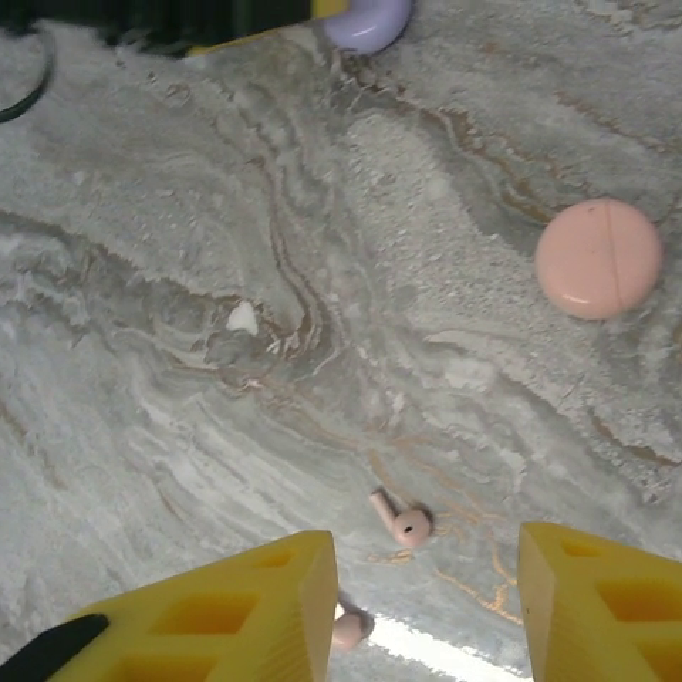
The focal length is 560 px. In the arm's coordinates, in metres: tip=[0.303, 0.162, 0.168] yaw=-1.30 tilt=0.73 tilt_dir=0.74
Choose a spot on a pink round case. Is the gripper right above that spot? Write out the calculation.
Pink round case: pixel (598, 257)
Going straight down, the gripper lands at: (560, 488)
Gap right in the image ≈ 0.024 m
Gap up in the image ≈ 0.090 m
Image right, in the arm's axes = (cos(yaw), sin(yaw)) = (cos(-1.30), sin(-1.30)) = (0.267, -0.964)
Image up, in the arm's axes = (-sin(yaw), cos(yaw)) = (0.964, 0.267)
Move = gap right × image right + gap up × image up = 0.024 × (0.267, -0.964) + 0.090 × (0.964, 0.267) = (0.093, 0.001) m
New position = tip + move = (0.303, 0.162) + (0.093, 0.001) = (0.396, 0.163) m
Distance to move = √(0.093² + 0.001²) = 0.093 m
Lined up (within 0.02 m)? 0.093 ≥ 0.02, so no
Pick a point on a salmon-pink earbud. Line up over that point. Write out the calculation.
Salmon-pink earbud: pixel (404, 520)
Going straight down, the gripper lands at: (560, 488)
Gap right in the image ≈ -0.069 m
Gap up in the image ≈ -0.014 m
Image right, in the arm's axes = (cos(yaw), sin(yaw)) = (cos(-1.30), sin(-1.30)) = (0.267, -0.964)
Image up, in the arm's axes = (-sin(yaw), cos(yaw)) = (0.964, 0.267)
Move = gap right × image right + gap up × image up = -0.069 × (0.267, -0.964) + (-0.014) × (0.964, 0.267) = (-0.032, 0.063) m
New position = tip + move = (0.303, 0.162) + (-0.032, 0.063) = (0.271, 0.225) m
Distance to move = √((-0.032)² + 0.063²) = 0.071 m
Lined up already (within 0.02 m)? 0.071 ≥ 0.02, so no
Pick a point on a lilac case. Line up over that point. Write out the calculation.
Lilac case: pixel (368, 20)
Going straight down, the gripper lands at: (560, 488)
Gap right in the image ≈ -0.075 m
Gap up in the image ≈ 0.230 m
Image right, in the arm's axes = (cos(yaw), sin(yaw)) = (cos(-1.30), sin(-1.30)) = (0.267, -0.964)
Image up, in the arm's axes = (-sin(yaw), cos(yaw)) = (0.964, 0.267)
Move = gap right × image right + gap up × image up = -0.075 × (0.267, -0.964) + 0.230 × (0.964, 0.267) = (0.202, 0.134) m
New position = tip + move = (0.303, 0.162) + (0.202, 0.134) = (0.505, 0.296) m
Distance to move = √(0.202² + 0.134²) = 0.242 m
Lined up already (within 0.02 m)? 0.242 ≥ 0.02, so no
